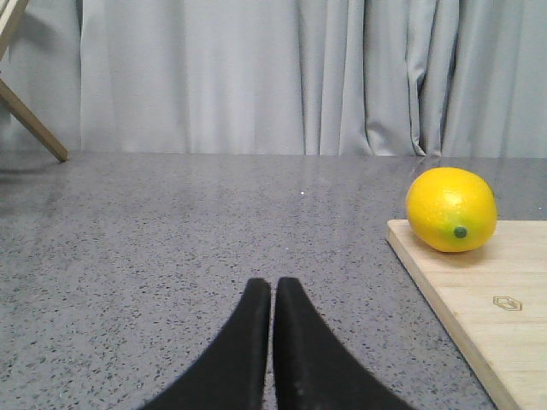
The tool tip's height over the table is 4.2 in.
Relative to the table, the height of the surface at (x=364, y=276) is 0.0 in.
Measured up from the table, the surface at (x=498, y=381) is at 0.7 in.
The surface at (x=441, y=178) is 3.1 in above the table.
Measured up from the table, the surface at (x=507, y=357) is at 0.7 in.
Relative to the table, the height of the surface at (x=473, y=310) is 0.7 in.
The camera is 6.8 in above the table.
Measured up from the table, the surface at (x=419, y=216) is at 2.1 in.
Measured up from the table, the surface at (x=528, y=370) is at 0.7 in.
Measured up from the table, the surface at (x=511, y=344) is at 0.7 in.
